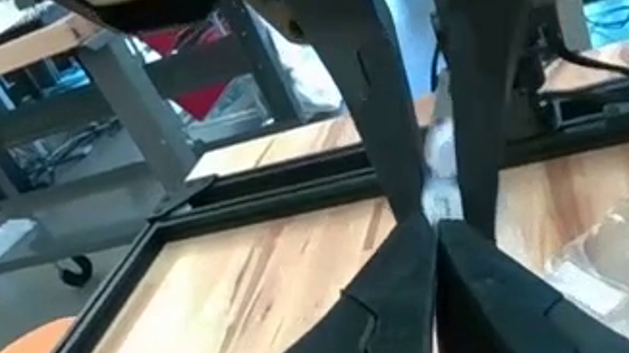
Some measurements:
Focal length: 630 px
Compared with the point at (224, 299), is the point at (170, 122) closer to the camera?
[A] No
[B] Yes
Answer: [A] No
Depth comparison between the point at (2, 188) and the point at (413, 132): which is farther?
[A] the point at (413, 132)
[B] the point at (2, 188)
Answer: [B] the point at (2, 188)
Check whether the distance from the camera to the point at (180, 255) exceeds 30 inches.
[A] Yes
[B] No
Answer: [B] No
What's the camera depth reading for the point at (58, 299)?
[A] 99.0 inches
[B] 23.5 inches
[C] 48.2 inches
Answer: [A] 99.0 inches
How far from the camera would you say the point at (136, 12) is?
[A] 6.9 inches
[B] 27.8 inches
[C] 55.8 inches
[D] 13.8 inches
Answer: [A] 6.9 inches
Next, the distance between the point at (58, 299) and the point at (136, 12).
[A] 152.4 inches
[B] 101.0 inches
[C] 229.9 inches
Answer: [B] 101.0 inches
